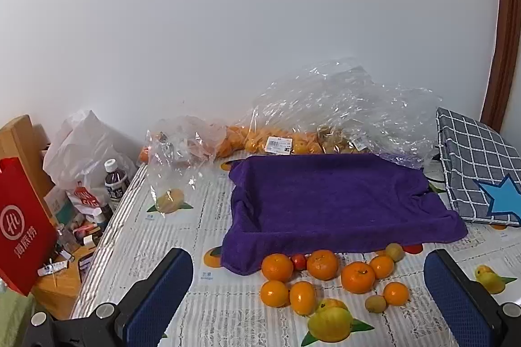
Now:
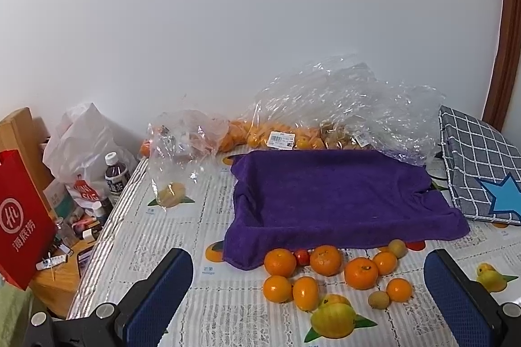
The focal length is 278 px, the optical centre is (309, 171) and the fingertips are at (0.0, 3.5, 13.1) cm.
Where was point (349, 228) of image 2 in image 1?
[346, 232]
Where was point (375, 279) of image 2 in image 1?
[372, 282]
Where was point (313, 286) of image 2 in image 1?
[310, 291]
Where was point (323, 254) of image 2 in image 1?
[320, 258]
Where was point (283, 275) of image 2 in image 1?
[280, 279]
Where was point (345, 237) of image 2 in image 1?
[342, 241]
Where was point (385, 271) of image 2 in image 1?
[382, 275]
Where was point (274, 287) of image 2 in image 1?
[271, 291]
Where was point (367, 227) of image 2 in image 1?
[364, 231]
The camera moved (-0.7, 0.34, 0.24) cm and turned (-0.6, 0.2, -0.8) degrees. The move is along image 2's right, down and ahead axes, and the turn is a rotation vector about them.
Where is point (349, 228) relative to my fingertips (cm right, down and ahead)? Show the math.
Match in image 1: (346, 232)
Lens distortion: small
With the camera's turn undone = (346, 232) rotated by (0.6, -0.2, 0.8) degrees = (344, 229)
Shift in x = 344 - 349 = -5 px, too small to triangulate
Estimated depth ≈ 37.7 cm
Right of the camera ≈ 5.5 cm
Down from the camera ≈ 7.9 cm
Offset = (right, down, depth) - fingertips = (5.5, 7.9, 37.7) - (0.0, 3.5, 13.1) = (5.5, 4.4, 24.6) cm
If I closed now, would that point be between the fingertips? no
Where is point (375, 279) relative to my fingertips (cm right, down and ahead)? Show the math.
Match in image 1: (372, 282)
Lens distortion: small
With the camera's turn undone = (372, 282) rotated by (0.6, -0.2, 0.8) degrees = (369, 279)
Shift in x = 369 - 375 = -6 px, too small to triangulate
Estimated depth ≈ 32.3 cm
Right of the camera ≈ 8.3 cm
Down from the camera ≈ 13.5 cm
Offset = (right, down, depth) - fingertips = (8.3, 13.5, 32.3) - (0.0, 3.5, 13.1) = (8.3, 10.0, 19.2) cm
If I closed now, would that point be between the fingertips? no
